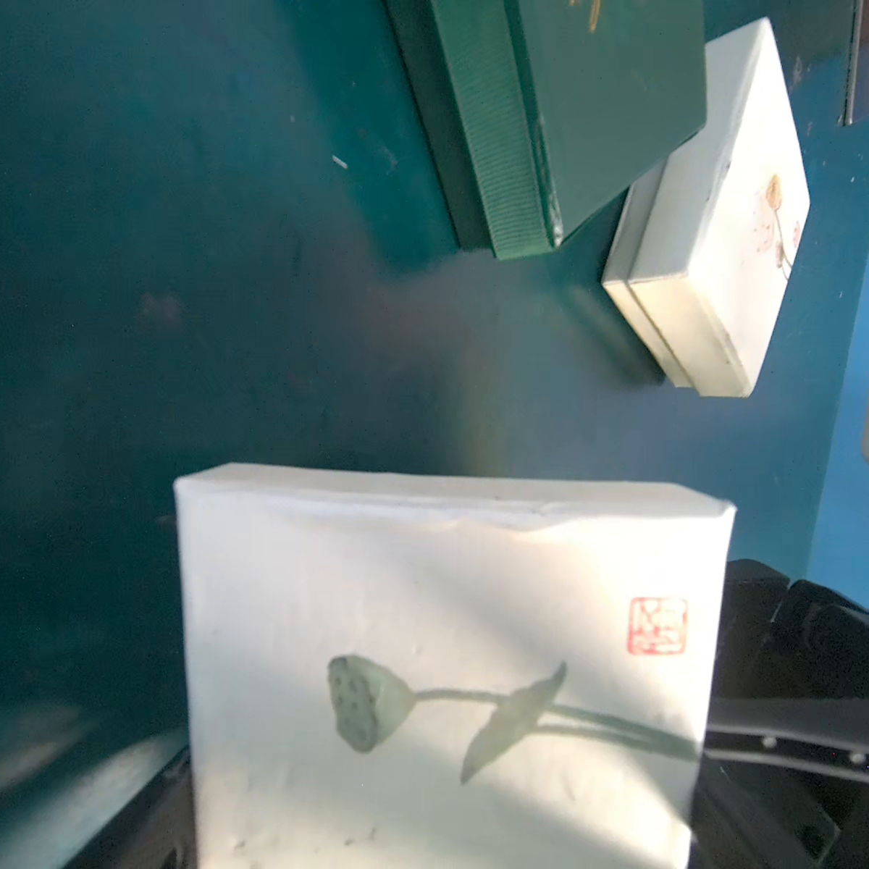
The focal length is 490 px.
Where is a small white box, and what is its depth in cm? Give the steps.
Position in the image: (393, 607)
Edge pixels: (187, 666), (712, 666)
Span in pixels = 712 - 187 = 525 px
True span ~ 7.8 cm
Depth = focal length * true span / span in pixels = 490 * 7.8 / 525 = 7.3 cm
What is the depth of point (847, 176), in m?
0.37
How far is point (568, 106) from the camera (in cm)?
10.2
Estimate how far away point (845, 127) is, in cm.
34.3
